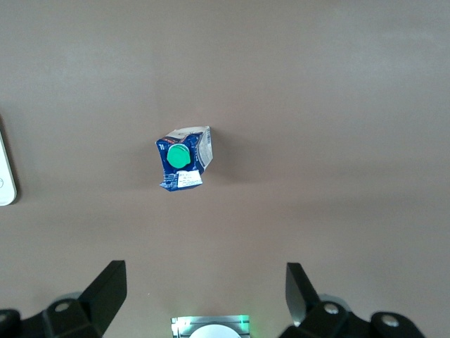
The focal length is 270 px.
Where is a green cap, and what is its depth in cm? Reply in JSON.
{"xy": [178, 158], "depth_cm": 38.9}
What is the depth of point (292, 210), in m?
0.62
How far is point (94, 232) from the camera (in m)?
0.63
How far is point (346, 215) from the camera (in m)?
0.62
